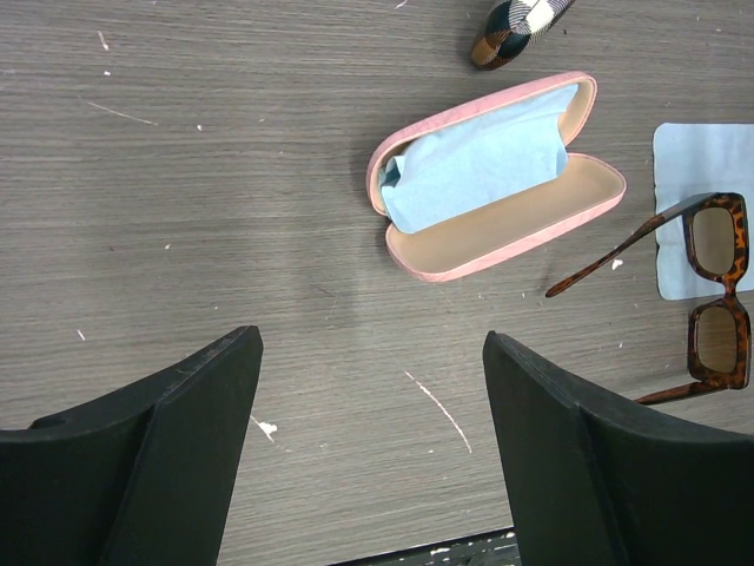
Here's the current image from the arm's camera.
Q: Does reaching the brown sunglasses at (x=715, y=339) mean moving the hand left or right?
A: right
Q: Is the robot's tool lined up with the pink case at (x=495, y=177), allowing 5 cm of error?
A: No.
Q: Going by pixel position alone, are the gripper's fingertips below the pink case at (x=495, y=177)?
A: Yes.
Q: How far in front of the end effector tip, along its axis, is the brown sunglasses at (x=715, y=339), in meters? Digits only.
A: 0.113
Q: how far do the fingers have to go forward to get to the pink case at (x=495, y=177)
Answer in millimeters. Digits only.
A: 168
